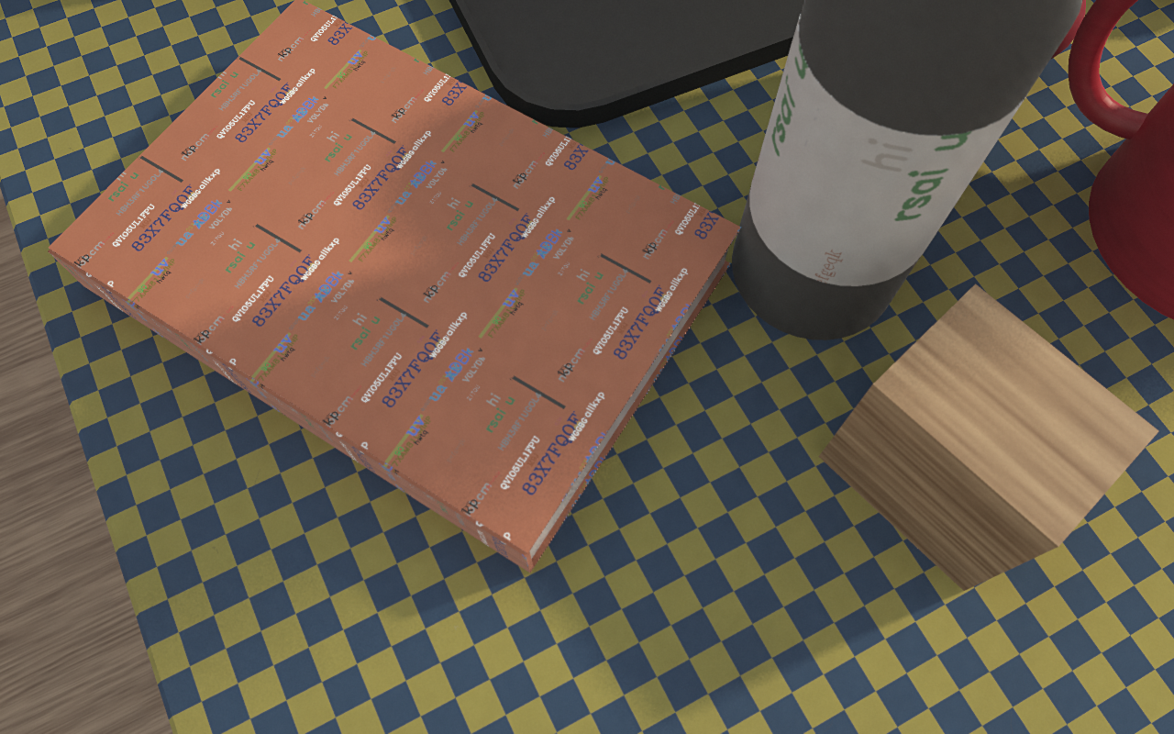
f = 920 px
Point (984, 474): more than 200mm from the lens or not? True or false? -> True.
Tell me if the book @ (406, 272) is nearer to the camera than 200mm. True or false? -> False.
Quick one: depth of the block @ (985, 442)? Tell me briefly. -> In camera coordinates, the block @ (985, 442) has a depth of 245mm.
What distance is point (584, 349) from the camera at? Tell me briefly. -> Point (584, 349) is at a depth of 297mm.
